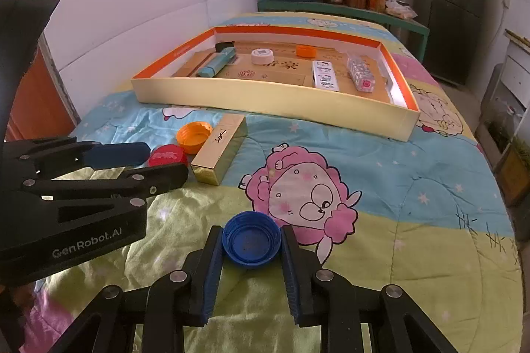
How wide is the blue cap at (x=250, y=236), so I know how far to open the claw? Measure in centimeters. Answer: Looks like 3.0 centimeters.
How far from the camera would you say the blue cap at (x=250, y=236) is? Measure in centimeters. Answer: Its depth is about 11.8 centimeters.
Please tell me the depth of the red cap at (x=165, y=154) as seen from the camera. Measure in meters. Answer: 0.160 meters, roughly.
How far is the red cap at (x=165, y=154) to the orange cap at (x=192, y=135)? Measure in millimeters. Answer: I'd say 32 millimeters.
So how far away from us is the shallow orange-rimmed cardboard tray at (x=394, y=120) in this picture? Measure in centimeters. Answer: 16.3 centimeters.
